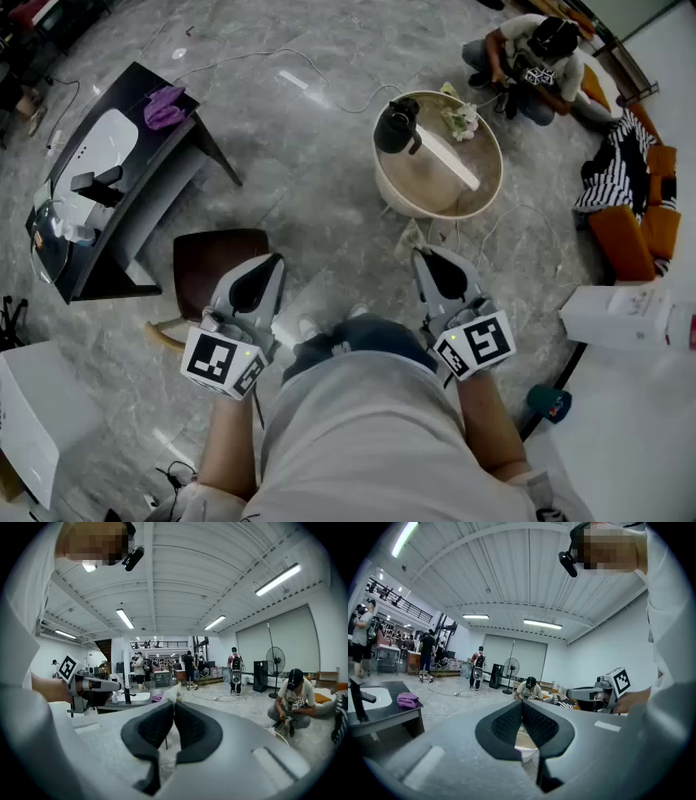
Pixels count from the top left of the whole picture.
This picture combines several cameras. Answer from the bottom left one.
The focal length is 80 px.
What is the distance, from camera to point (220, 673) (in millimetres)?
4475

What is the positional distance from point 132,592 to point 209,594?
6.529 feet

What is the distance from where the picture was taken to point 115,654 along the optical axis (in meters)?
3.922

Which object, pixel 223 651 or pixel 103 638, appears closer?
pixel 103 638

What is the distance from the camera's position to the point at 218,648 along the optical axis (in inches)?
198.31

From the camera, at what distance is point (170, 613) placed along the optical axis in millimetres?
2664

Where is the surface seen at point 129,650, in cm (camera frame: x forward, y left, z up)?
(385.9, 234.3, 48.8)

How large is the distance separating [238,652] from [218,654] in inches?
60.43

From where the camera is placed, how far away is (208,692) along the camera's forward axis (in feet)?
9.193

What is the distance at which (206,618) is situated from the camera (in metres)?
2.877

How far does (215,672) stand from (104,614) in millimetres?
5849

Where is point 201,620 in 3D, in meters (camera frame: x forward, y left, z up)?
(3.255, -1.133, 1.738)

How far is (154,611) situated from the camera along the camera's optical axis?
2300 millimetres

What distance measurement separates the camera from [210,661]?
198.46 inches

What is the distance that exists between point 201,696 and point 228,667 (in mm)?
2283

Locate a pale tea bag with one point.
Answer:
[172,693]

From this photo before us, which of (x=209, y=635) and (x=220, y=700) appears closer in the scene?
(x=220, y=700)
